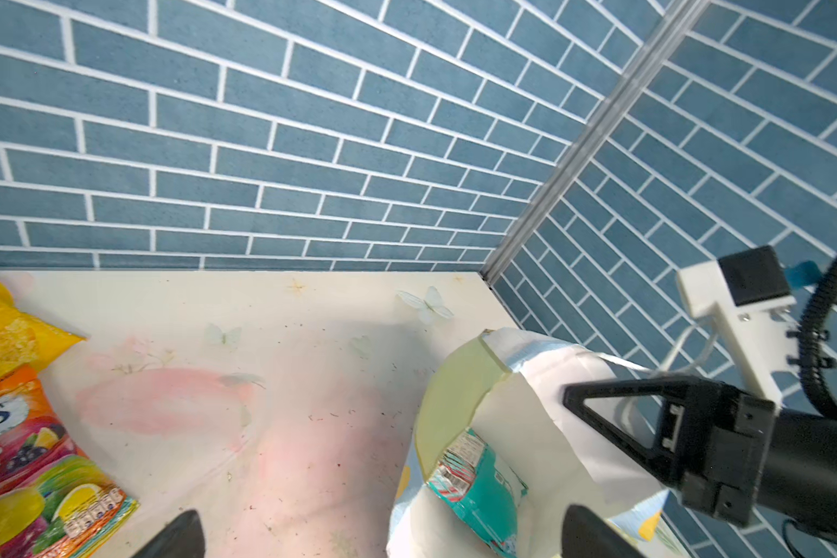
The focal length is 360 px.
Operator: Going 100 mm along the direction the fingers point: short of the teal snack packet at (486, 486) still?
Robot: Yep.
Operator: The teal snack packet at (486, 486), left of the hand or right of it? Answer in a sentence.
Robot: Aligning the TCP with the teal snack packet at (486, 486) requires a shift to the right.
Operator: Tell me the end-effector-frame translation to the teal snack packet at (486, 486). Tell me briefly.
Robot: Move 119 mm right, 249 mm down and 214 mm forward.
